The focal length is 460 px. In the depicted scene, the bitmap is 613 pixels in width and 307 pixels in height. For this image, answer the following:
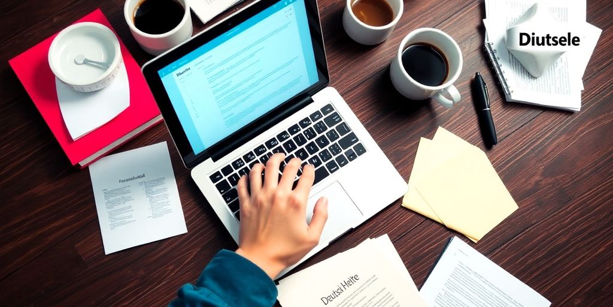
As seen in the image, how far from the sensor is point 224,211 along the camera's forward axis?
0.76 meters

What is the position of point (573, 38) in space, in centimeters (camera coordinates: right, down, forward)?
(51, -22, 89)

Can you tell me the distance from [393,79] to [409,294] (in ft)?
1.23

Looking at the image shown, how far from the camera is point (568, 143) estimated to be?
0.87m

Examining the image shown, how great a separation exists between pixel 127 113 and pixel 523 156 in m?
0.71

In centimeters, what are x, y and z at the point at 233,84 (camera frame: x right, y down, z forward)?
(-11, -10, 71)

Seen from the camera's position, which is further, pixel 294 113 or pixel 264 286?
pixel 294 113

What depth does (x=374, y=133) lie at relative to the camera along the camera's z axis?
0.84 meters

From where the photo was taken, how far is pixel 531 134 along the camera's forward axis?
0.87 meters

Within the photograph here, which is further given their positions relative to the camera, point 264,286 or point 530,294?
point 530,294

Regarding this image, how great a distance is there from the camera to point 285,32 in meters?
0.70

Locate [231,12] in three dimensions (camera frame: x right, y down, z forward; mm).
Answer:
(-136, -258, 850)

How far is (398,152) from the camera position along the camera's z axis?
2.74 ft

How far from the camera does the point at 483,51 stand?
2.89 ft

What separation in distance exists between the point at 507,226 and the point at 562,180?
14 centimetres

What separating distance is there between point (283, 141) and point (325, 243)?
19cm

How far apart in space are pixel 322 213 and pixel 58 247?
0.44 metres

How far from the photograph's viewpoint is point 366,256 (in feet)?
2.55

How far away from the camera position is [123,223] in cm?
77

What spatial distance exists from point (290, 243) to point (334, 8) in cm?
45
